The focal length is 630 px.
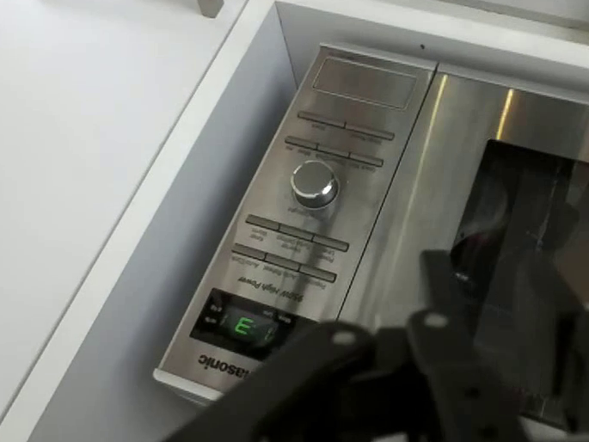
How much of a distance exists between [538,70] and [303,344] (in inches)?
14.47

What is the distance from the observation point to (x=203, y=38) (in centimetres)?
47.3

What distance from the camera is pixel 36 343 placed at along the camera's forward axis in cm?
37.8

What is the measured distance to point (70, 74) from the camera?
477 millimetres

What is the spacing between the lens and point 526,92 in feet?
1.43

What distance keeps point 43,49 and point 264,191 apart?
0.701 feet

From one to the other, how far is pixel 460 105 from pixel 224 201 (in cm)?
18.5

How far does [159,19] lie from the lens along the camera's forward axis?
0.49 meters

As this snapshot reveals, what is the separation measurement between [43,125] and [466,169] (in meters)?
0.29

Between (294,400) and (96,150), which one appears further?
(96,150)

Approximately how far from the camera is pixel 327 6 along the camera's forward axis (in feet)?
1.50

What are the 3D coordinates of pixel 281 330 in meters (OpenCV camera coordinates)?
(-0.007, 0.063, 0.364)

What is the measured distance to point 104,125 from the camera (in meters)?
0.45

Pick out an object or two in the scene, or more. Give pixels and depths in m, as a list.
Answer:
- small display (248, 326): 0.370 m
- round knob (313, 183): 0.391 m
- microwave (541, 191): 0.420 m

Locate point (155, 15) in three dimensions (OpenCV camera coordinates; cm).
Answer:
(-10.3, -15.4, 49.1)

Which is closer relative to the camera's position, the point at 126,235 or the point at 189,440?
the point at 189,440

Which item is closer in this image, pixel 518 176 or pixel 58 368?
pixel 58 368

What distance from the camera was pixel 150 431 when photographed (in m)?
0.47
